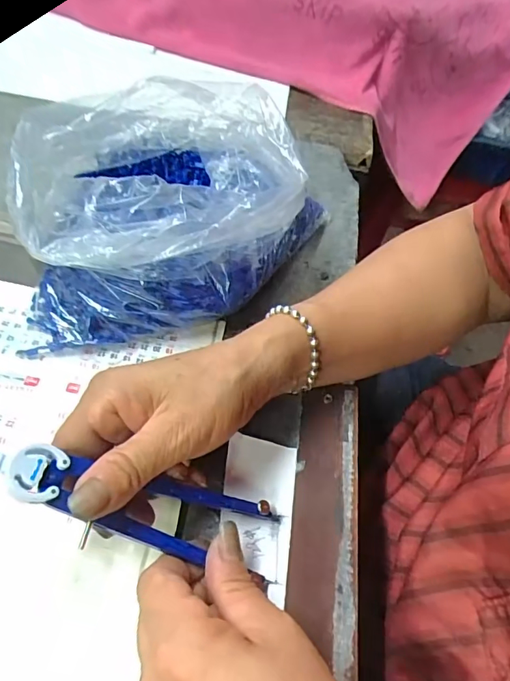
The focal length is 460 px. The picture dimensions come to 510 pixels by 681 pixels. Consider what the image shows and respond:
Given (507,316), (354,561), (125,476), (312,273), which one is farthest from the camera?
(312,273)

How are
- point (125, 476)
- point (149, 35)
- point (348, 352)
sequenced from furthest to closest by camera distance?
point (149, 35)
point (348, 352)
point (125, 476)

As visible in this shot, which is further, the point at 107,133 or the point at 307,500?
the point at 107,133

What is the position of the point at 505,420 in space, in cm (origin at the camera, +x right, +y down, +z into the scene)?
(11.7, 3.7, 21.8)

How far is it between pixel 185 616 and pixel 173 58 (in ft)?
2.056

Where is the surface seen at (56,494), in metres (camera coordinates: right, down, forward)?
(-0.086, 0.066, 0.198)

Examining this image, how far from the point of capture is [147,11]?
0.607 metres

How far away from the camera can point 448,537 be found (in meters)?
0.229

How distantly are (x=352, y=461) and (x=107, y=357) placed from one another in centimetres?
17.6

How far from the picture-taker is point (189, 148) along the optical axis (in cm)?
38.0

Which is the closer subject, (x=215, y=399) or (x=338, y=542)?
(x=215, y=399)

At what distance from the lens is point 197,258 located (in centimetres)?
29.1

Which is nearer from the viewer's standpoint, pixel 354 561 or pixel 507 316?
pixel 354 561

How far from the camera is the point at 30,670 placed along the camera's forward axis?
218 millimetres

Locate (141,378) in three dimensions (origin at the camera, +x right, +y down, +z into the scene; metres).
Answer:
(-0.055, 0.019, 0.223)

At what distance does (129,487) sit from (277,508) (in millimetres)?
98

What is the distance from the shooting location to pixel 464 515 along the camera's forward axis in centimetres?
21.9

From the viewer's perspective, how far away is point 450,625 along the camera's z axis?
226mm

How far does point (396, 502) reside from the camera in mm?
338

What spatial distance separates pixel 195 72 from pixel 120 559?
58.0cm

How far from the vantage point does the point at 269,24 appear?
0.558m

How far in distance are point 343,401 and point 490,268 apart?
128 millimetres

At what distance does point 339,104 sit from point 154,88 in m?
0.295
